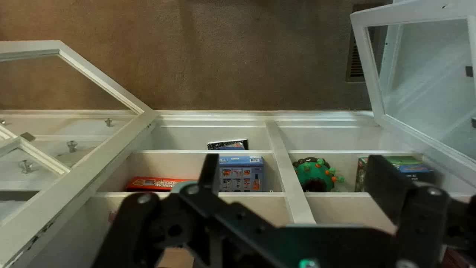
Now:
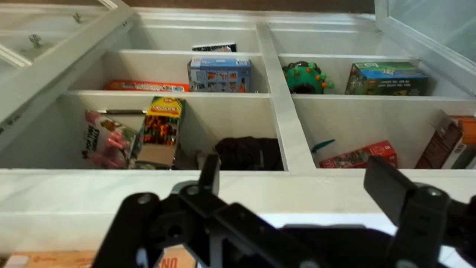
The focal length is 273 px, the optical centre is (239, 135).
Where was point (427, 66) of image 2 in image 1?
[430, 160]
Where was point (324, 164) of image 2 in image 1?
hidden
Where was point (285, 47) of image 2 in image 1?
[293, 143]
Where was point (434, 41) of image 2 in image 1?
[431, 137]
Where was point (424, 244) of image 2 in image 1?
on the gripper
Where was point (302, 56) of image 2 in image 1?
[310, 152]
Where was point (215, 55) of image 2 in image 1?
[230, 153]
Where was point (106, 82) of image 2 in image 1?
[128, 180]
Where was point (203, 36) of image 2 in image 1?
[218, 134]
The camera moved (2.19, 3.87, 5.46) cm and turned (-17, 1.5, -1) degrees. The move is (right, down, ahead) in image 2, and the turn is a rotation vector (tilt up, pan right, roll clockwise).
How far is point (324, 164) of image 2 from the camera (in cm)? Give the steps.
In image 1: hidden, so can't triangulate
Estimated depth ≈ 79.1 cm
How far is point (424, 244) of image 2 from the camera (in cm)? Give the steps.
In image 1: it moves with the camera, so can't triangulate
Estimated depth ≈ 7.8 cm
